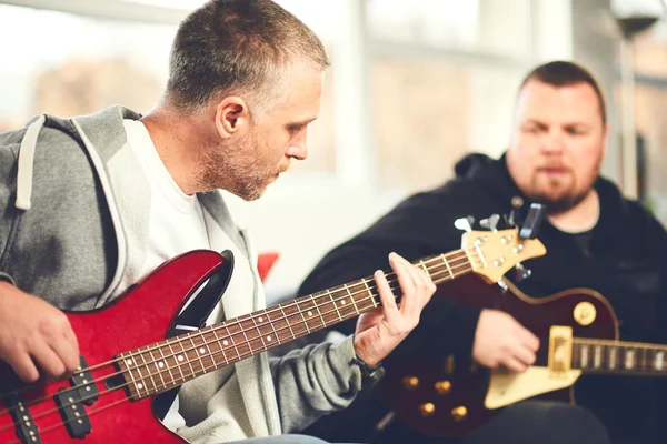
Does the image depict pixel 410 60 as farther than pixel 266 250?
Yes

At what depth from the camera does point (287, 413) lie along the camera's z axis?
1486 mm

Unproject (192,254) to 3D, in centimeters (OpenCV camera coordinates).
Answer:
(-21, 5, 125)

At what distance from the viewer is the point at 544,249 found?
5.65 feet

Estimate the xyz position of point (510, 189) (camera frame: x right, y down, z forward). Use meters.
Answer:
(0.46, -0.09, 2.21)

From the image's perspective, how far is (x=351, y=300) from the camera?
1453 millimetres

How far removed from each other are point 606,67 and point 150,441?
141 inches

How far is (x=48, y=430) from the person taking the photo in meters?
1.06

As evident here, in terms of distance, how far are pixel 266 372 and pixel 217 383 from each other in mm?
93

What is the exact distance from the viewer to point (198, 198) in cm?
151

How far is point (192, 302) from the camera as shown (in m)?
1.29

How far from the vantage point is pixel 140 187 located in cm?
130

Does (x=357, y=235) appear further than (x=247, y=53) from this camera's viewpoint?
Yes

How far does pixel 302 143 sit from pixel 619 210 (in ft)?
3.93

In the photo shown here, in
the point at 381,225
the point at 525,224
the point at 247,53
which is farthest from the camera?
the point at 381,225

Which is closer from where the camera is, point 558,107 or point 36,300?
point 36,300

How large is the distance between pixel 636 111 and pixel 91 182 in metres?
3.61

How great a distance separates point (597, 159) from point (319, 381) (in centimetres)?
122

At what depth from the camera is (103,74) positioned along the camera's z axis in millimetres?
2709

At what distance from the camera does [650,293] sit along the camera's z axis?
7.37 ft

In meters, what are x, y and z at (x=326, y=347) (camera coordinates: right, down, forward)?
(-0.01, 0.22, 1.51)

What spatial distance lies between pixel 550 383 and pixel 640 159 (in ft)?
7.85

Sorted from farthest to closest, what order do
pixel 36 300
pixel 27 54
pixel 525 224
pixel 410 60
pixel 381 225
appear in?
pixel 410 60 → pixel 27 54 → pixel 381 225 → pixel 525 224 → pixel 36 300
